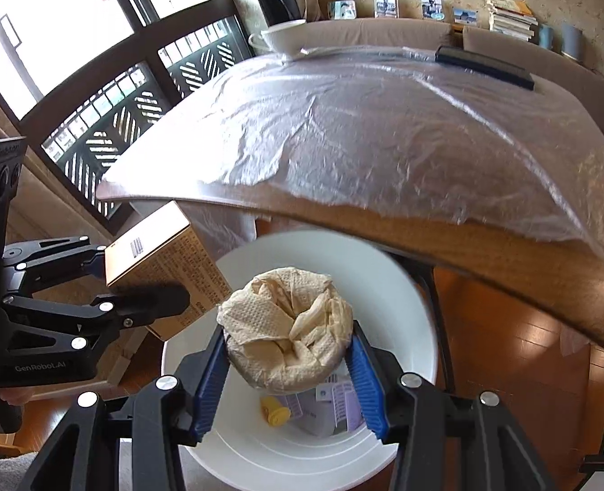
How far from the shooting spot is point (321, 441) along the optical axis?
319 mm

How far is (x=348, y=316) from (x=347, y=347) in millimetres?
12

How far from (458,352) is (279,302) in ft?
2.987

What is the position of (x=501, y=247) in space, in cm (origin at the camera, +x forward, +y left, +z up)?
(13.5, -12.0, 0.1)

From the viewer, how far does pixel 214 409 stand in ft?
0.246

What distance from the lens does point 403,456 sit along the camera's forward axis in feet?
0.162

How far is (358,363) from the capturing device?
0.090 meters

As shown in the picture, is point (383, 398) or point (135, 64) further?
point (135, 64)

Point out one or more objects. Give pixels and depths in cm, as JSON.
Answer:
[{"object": "crumpled beige paper wad", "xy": [287, 325], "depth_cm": 10.5}, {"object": "yellow cap", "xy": [273, 410], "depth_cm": 34.3}]

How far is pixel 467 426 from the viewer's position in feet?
0.187

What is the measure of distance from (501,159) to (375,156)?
4.26 inches

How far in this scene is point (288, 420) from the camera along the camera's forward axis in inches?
14.01

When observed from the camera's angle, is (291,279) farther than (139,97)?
No

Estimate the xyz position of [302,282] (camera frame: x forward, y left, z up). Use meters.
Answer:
(0.117, 0.000, -0.016)

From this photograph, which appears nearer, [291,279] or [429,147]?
[291,279]

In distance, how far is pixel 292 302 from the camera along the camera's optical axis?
11.2cm

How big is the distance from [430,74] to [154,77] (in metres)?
1.222

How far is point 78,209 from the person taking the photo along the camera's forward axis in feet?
2.246
